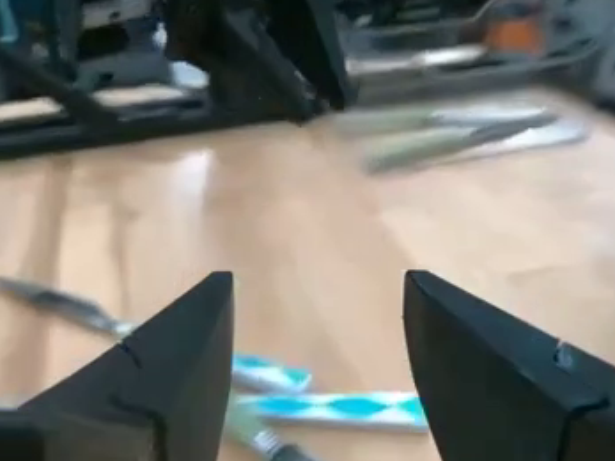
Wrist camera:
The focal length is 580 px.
fingertips to the white-and-teal diamond-patterned handle at (374, 410) along approach axis (cm)	12.4
left or right from the jaws to the white-and-teal diamond-patterned handle at (374, 410)	right
Hand cam up/down from the tool axis for the white-and-teal diamond-patterned handle at (374, 410)	down
